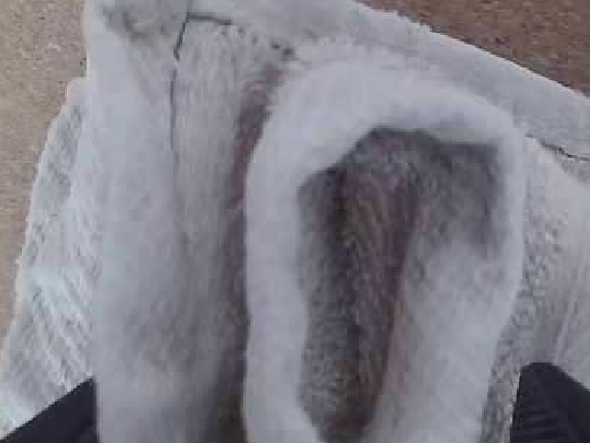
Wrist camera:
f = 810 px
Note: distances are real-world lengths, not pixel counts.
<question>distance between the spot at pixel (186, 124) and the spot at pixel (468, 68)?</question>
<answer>Roughly 5.2 cm</answer>
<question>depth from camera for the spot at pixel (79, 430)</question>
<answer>Roughly 7.4 cm</answer>
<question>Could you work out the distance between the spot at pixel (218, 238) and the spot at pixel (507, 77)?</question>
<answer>Roughly 6.0 cm</answer>
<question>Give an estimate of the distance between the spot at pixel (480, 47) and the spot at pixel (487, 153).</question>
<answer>Roughly 3.0 cm</answer>
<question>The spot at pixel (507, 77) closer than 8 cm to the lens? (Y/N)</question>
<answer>N</answer>
